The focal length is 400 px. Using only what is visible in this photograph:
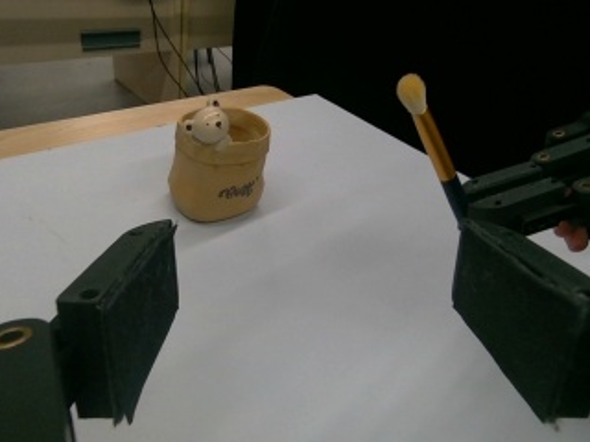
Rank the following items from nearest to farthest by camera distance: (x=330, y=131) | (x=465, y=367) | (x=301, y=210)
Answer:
(x=465, y=367) → (x=301, y=210) → (x=330, y=131)

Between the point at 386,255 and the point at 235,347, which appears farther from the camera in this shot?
the point at 386,255

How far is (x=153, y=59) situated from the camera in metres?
1.640

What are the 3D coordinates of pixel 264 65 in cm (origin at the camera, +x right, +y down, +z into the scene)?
(-11.3, -57.2, 146.2)

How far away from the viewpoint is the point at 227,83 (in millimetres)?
1807

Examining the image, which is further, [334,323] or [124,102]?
[124,102]

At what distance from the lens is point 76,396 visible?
6.5 centimetres

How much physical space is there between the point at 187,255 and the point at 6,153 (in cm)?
25.0

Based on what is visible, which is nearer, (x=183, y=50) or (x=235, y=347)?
(x=235, y=347)

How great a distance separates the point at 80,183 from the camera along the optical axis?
356 mm

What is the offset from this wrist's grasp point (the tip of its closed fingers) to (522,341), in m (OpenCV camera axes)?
(0.039, 0.015, -0.037)

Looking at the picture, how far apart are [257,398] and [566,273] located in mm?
202

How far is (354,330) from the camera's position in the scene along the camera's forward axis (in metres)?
0.288

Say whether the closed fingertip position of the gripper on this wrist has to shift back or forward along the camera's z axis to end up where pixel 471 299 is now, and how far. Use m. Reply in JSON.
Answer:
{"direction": "back", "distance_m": 0.021}

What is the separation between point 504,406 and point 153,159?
366 millimetres

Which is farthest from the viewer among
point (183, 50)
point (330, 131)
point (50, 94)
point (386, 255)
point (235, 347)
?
point (50, 94)

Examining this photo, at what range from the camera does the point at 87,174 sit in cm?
36.7

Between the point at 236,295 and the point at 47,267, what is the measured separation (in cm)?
13.7

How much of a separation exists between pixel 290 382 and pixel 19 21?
1.429m

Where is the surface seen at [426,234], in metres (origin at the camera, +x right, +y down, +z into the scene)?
(0.128, 0.013, 0.398)

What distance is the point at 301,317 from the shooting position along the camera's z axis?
0.288 meters

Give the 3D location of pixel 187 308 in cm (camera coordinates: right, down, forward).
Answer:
(-7.5, 6.1, 27.4)

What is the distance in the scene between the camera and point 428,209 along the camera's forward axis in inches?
17.10

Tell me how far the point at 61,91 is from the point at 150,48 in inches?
24.77

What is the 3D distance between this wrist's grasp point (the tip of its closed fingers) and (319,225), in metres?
0.262

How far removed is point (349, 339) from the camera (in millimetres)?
281

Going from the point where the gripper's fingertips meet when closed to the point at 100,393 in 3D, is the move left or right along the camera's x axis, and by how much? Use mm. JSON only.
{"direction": "left", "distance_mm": 36}
